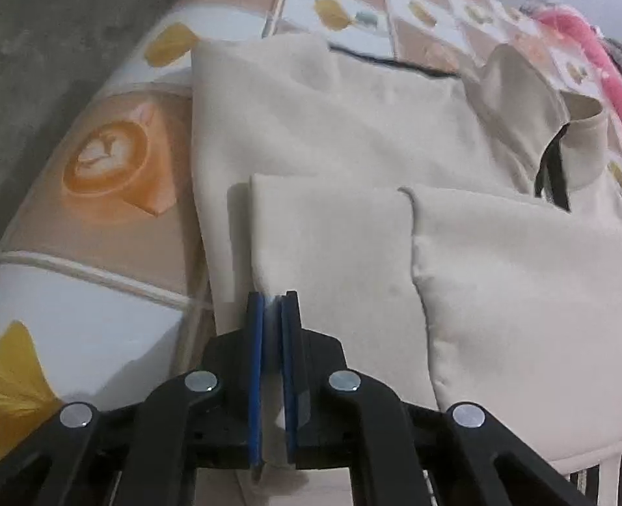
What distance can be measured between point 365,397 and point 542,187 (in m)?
0.247

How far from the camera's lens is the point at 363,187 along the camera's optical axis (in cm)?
16.4

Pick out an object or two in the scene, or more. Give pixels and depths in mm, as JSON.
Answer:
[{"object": "cream zip-up jacket", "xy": [367, 131], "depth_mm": 187}, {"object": "bed sheet", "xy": [113, 155], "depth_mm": 148}]

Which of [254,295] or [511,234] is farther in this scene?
[511,234]

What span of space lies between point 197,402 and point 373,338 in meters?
0.077

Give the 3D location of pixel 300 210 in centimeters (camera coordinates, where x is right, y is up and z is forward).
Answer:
(-0.4, 1.5, 14.3)

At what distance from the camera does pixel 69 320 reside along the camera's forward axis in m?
0.116

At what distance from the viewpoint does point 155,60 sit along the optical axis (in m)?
0.182

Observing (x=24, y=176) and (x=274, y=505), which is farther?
(x=24, y=176)

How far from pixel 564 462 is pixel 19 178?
0.823 meters

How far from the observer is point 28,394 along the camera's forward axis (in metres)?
0.100

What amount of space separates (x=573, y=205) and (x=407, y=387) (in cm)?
23.1

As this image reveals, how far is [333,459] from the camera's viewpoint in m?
0.071

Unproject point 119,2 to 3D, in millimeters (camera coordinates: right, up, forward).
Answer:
(-522, 685, 855)

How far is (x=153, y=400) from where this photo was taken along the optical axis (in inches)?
2.81

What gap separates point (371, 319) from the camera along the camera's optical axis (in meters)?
0.139

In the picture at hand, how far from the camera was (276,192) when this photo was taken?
0.463 feet
